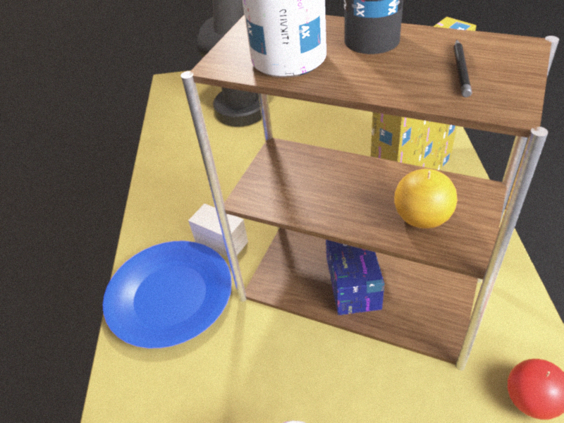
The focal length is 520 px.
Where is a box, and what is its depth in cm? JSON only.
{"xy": [354, 278], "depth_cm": 75.8}
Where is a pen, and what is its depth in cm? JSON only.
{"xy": [462, 70], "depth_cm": 49.2}
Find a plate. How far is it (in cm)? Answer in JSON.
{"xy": [167, 294], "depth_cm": 86.0}
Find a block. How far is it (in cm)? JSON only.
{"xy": [211, 230], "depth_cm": 87.6}
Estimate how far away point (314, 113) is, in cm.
118.1
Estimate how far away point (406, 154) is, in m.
0.86
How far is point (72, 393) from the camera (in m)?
1.50
